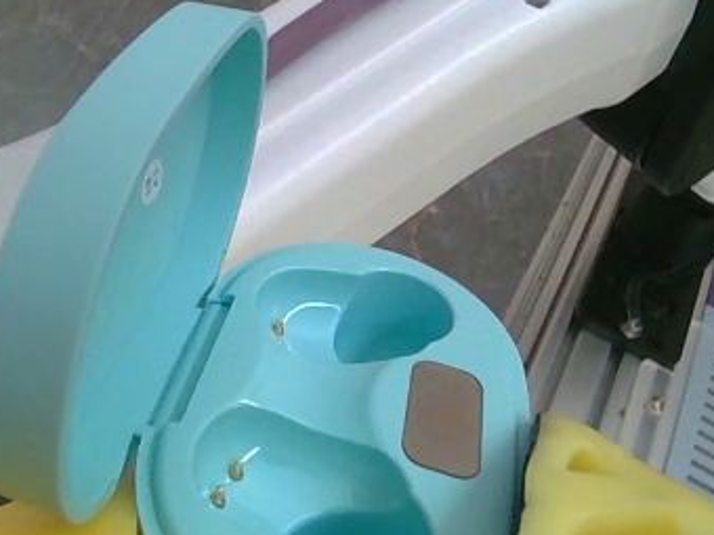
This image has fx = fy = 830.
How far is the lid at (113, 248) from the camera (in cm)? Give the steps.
Real span ~ 4.8 cm
Edges: (13, 499), (210, 8)
Apparent span = sqrt((210 - 13)**2 + (499 - 8)**2) = 529 px
Distance = focal length * real span / apparent span = 830 * 4.8 / 529 = 7.5 cm
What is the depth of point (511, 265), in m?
0.554
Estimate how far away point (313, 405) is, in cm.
8.7
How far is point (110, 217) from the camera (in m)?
0.061
